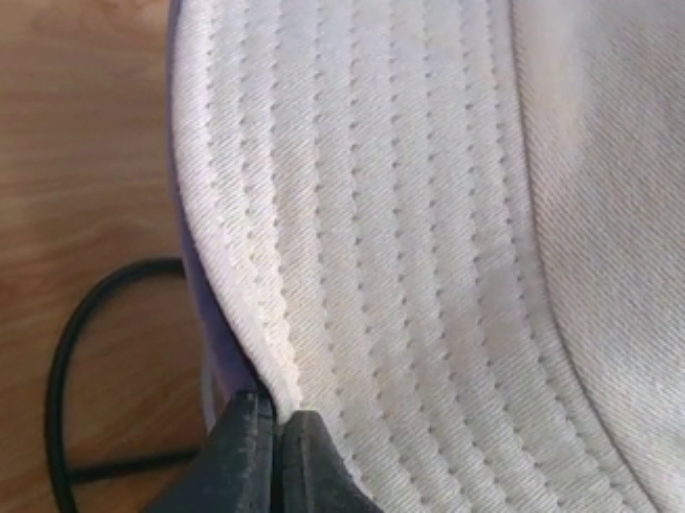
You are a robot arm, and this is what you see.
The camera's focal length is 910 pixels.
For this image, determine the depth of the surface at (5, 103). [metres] 0.298 metres
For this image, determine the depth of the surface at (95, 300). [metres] 0.295 metres
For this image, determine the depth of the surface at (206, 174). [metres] 0.146 metres
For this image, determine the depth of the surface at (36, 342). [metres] 0.272 metres
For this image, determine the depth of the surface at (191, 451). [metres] 0.307 metres
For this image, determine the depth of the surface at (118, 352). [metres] 0.297 metres
